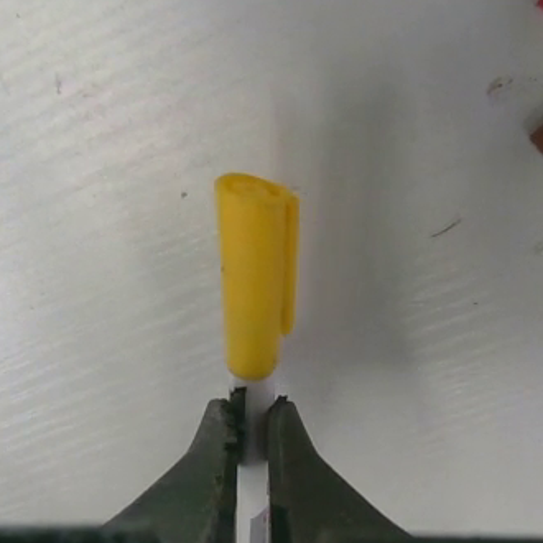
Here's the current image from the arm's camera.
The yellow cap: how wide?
1.4 centimetres
